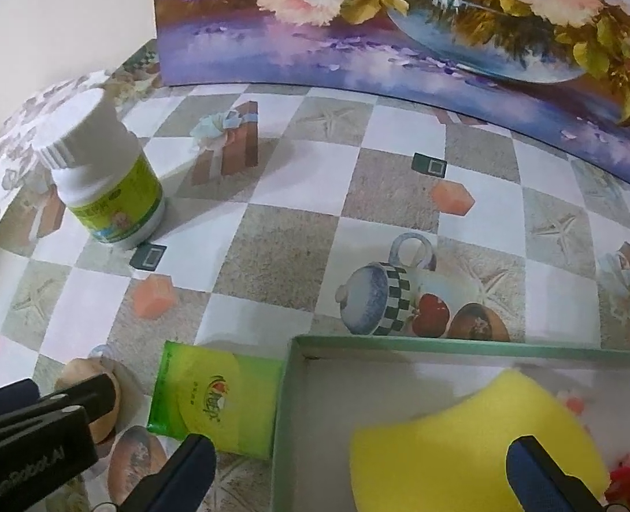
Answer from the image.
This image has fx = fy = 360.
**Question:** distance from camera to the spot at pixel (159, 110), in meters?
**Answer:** That's 0.314 meters.

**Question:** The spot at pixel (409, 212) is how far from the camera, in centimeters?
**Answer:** That's 22.3 centimeters.

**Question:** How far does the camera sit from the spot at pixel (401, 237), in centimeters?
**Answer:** It's 21.3 centimeters away.

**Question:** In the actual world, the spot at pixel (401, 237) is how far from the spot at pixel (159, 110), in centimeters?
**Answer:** Looks like 27.2 centimeters.

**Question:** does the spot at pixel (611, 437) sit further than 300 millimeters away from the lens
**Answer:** no

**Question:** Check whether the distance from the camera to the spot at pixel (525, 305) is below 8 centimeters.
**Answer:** no

